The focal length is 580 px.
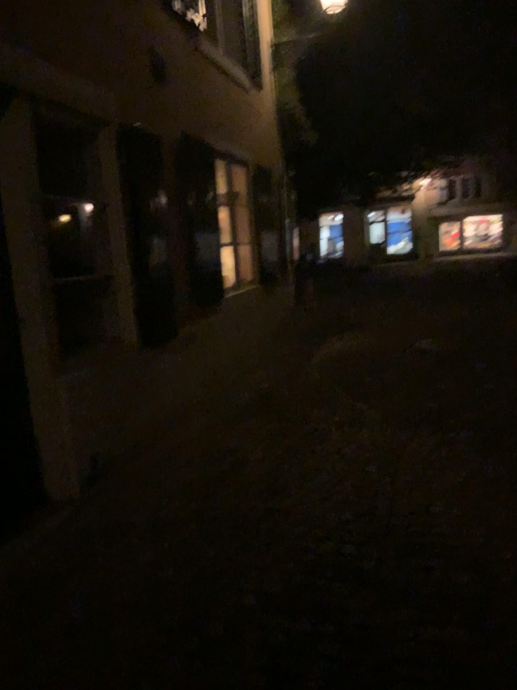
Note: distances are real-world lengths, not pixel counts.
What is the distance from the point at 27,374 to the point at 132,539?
1071mm

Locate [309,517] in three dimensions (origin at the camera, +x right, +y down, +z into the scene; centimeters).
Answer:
(28, 97, 311)

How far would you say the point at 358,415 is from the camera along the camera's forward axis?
4.43 meters

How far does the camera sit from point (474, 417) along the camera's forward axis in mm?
4160

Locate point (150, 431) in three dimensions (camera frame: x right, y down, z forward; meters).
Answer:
(-0.77, 0.68, 4.18)

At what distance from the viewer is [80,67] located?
137 inches

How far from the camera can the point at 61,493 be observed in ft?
10.7

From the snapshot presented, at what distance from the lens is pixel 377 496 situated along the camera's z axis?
329 centimetres

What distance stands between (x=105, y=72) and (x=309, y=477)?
2875 mm

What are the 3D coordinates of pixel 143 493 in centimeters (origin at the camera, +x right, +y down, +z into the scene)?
(-68, 93, 344)

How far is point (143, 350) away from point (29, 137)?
5.30 ft

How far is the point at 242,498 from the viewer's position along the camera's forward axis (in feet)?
11.0

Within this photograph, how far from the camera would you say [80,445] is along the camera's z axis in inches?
134

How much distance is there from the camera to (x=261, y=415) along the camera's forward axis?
4.57m

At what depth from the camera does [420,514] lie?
3.03m
